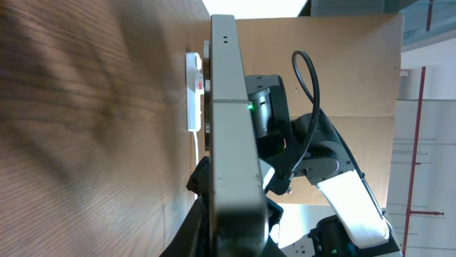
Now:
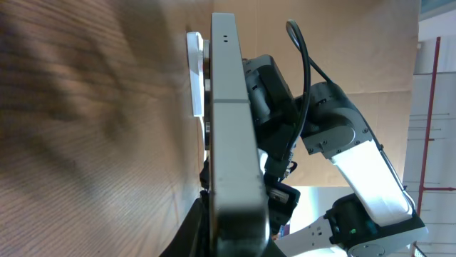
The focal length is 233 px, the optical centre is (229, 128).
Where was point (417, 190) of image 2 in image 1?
[404, 214]
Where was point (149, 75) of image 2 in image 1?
[149, 92]
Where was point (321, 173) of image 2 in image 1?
[310, 191]
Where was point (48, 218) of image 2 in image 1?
[54, 217]
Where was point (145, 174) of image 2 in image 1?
[139, 183]
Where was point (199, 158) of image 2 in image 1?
[191, 171]
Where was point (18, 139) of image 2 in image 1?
[38, 146]
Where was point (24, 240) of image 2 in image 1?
[34, 235]
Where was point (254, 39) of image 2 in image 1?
[249, 60]
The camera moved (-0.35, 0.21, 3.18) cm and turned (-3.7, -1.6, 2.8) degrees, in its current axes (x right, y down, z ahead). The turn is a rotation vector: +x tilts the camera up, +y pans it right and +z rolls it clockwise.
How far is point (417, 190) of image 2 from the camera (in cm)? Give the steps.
In image 1: (404, 214)
Lens distortion: small
Corrected for the turn = (404, 214) rotated by (3.7, 1.6, -2.8) degrees = (414, 190)
Shift in x = 414 - 417 = -3 px, too small to triangulate
Estimated depth ≈ 291.2 cm
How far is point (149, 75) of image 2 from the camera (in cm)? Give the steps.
In image 1: (149, 92)
Lens distortion: small
Corrected for the turn = (149, 92) rotated by (3.7, 1.6, -2.8) degrees = (153, 81)
Shift in y = 81 - 75 = 6 px, too small to triangulate
Estimated depth ≈ 35.3 cm
